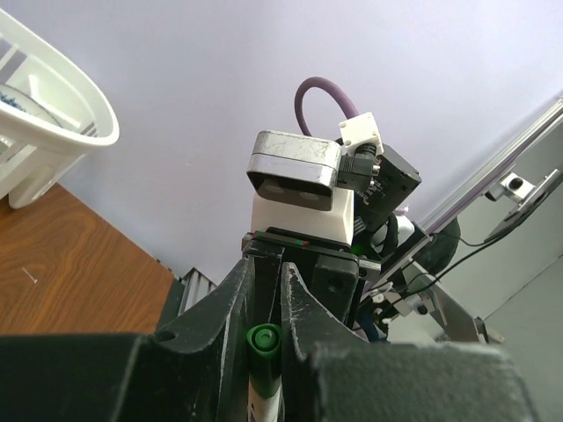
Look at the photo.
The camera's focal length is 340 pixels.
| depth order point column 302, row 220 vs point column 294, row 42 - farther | Point column 294, row 42 |
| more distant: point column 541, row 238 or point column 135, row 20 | Point column 541, row 238 |
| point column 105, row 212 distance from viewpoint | 681 millimeters |
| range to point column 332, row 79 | 643 millimeters |
